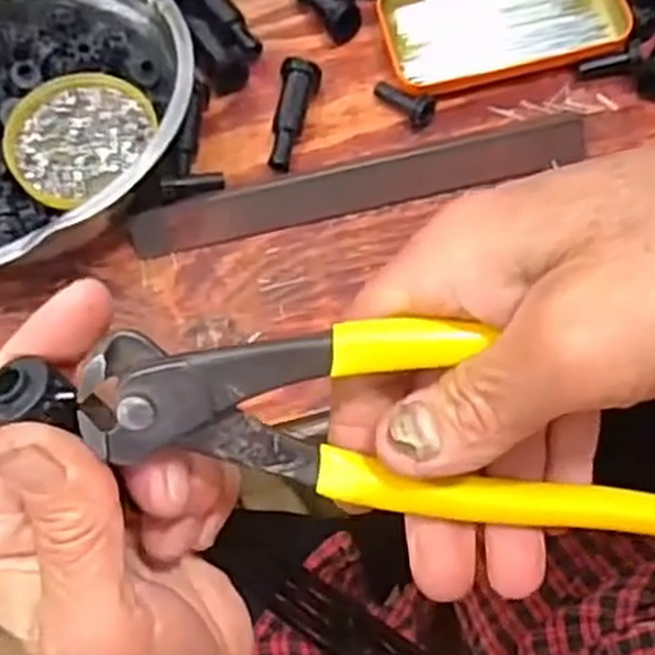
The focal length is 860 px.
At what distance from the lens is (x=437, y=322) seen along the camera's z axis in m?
0.205

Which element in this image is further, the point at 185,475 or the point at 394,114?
the point at 394,114

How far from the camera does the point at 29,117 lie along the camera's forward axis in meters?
0.526

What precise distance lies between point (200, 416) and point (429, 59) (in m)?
0.413

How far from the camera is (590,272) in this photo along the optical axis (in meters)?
0.171

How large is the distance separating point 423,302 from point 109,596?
10.5 cm

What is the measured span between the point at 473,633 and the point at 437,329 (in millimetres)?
491

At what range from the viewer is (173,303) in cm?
50.8

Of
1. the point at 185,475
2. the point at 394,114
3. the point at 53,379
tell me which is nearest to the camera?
the point at 53,379

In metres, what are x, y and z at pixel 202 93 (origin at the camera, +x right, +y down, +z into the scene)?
(-0.074, -0.138, 0.549)

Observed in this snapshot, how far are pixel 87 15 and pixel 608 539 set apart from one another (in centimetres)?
49.2

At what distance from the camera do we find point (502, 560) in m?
0.229

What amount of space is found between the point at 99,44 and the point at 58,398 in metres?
0.390

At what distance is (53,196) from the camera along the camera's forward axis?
50.6 centimetres

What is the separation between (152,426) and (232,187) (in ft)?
1.098

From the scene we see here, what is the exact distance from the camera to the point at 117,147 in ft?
1.694

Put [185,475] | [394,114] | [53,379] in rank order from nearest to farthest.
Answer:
[53,379], [185,475], [394,114]

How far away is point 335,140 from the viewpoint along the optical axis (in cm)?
53.9

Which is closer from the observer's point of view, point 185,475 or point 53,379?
point 53,379

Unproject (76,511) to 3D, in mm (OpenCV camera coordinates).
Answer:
(-60, 45, 206)

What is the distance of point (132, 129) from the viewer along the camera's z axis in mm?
521

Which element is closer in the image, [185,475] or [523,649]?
[185,475]

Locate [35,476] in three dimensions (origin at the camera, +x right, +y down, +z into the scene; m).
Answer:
(-0.067, 0.036, 0.201)
